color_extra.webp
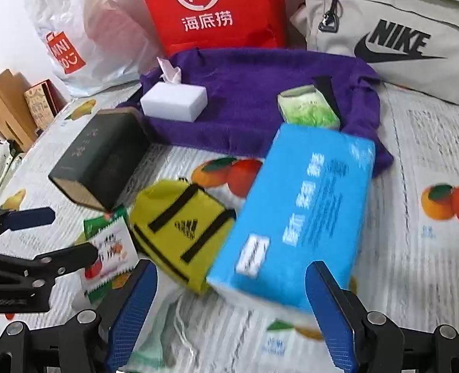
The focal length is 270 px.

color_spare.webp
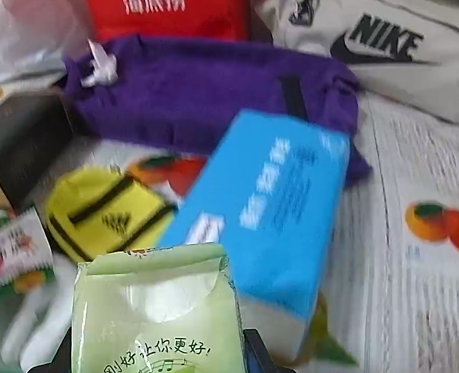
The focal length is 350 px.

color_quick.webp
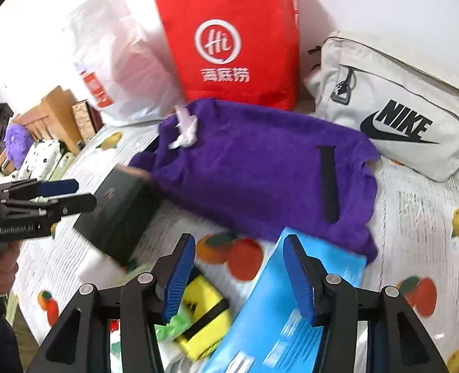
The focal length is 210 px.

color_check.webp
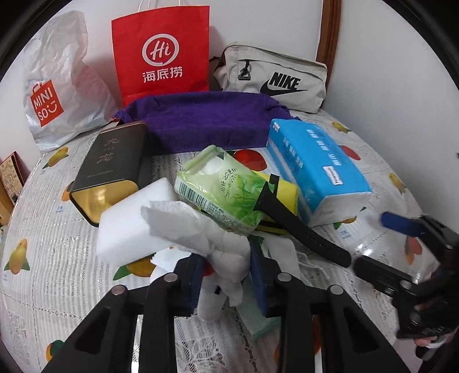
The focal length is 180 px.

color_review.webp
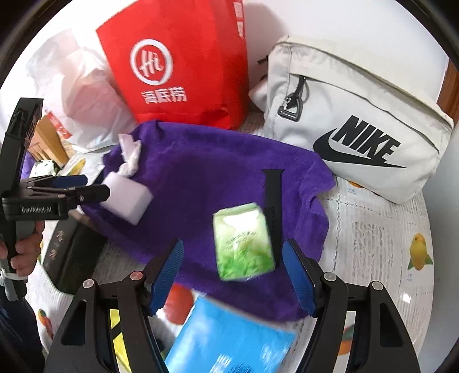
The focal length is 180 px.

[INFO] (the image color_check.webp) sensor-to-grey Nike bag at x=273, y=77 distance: 36.9cm
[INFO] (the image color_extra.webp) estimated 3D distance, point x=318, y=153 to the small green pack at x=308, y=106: 11.2cm
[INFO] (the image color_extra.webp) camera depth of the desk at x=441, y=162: 23.4cm
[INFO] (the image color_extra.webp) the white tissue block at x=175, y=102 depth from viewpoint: 32.8cm
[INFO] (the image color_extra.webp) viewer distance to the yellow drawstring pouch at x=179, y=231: 23.1cm
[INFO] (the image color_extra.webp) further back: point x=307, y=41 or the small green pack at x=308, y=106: point x=307, y=41
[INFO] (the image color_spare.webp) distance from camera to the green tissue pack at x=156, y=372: 8.6cm
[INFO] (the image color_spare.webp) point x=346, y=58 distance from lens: 41.0cm
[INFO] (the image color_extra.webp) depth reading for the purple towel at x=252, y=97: 36.2cm
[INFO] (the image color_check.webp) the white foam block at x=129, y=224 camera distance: 11.8cm
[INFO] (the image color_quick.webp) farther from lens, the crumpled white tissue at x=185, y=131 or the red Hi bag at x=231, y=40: the crumpled white tissue
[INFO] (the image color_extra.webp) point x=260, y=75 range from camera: 39.6cm
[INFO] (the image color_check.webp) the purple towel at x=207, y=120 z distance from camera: 32.5cm
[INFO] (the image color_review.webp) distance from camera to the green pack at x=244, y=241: 17.3cm
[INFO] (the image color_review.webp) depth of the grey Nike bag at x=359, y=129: 16.7cm
